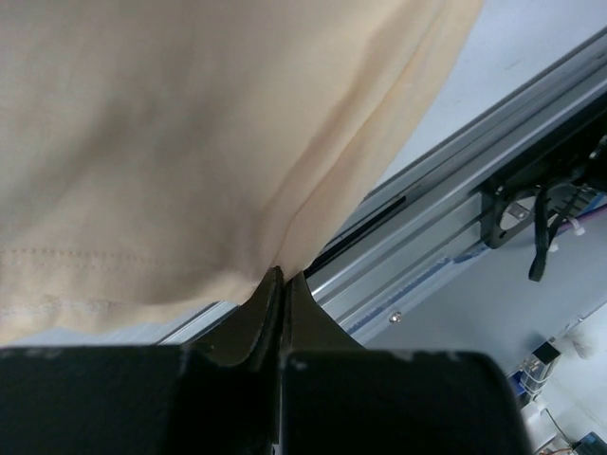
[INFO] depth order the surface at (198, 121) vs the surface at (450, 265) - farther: The surface at (450, 265)
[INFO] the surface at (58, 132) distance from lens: 10.1 cm
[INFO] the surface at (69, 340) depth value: 15.6 cm
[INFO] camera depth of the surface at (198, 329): 19.0 cm
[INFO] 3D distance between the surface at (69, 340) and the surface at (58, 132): 9.7 cm
